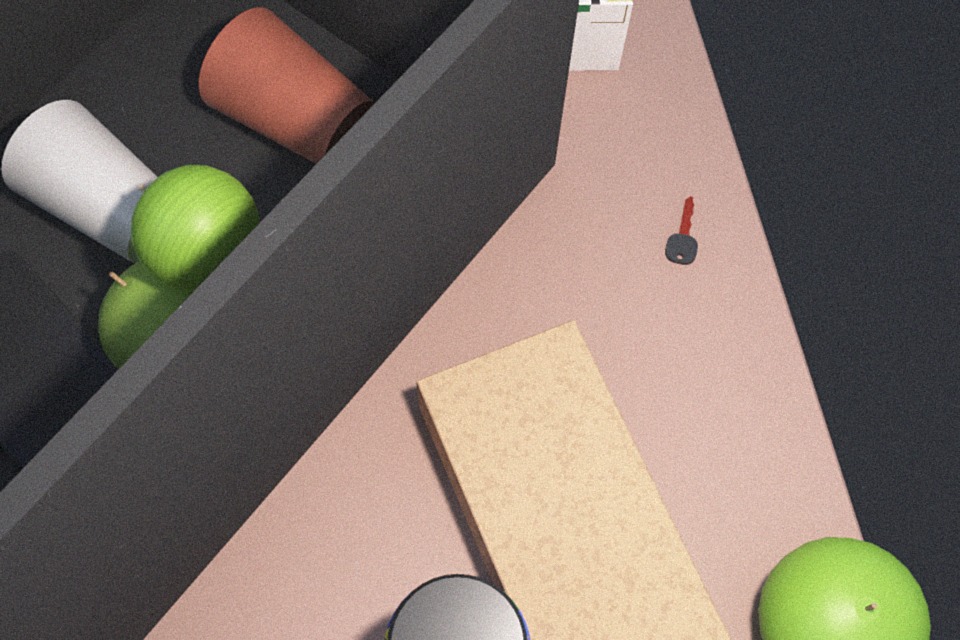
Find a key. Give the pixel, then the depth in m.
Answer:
(683, 239), 0.688 m

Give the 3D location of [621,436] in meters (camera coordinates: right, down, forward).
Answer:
(0.075, 0.062, 0.594)

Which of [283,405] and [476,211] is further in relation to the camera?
[476,211]

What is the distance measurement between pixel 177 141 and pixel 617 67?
11.32 inches

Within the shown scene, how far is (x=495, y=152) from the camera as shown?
1.956 feet

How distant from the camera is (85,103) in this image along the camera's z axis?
72.0 cm

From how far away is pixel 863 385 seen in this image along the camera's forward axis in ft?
4.70

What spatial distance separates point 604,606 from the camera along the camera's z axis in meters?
0.56

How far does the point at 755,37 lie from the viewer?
1.64 m

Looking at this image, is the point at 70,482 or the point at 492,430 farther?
the point at 492,430

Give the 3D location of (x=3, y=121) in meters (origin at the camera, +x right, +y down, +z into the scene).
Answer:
(-0.299, -0.125, 0.704)

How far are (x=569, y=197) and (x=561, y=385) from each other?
5.87 inches

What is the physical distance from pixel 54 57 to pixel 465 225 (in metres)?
0.29

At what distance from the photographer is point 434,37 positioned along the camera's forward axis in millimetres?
659

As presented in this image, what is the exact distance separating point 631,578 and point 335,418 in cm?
19.2

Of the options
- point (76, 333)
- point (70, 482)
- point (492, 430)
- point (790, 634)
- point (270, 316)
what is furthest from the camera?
point (76, 333)

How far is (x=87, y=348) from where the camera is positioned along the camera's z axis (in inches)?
25.45

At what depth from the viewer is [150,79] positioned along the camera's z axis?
72.7 cm
